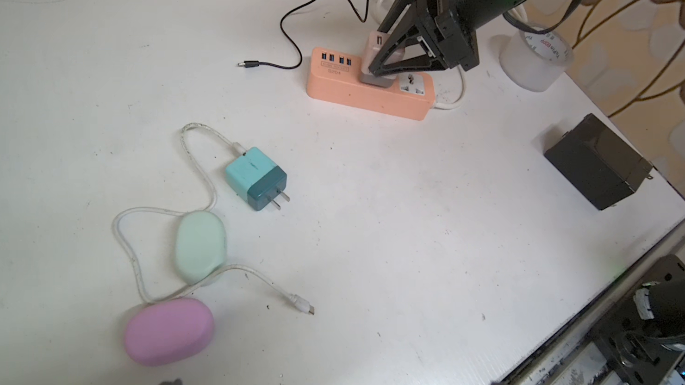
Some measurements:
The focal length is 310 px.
- What's the spatial distance between the teal charger at (256, 176) and the orange power strip at (407, 99)?
Options: 12cm | 21cm
- 21cm
- is the teal charger over 3cm wide
Options: Yes | No
- Yes
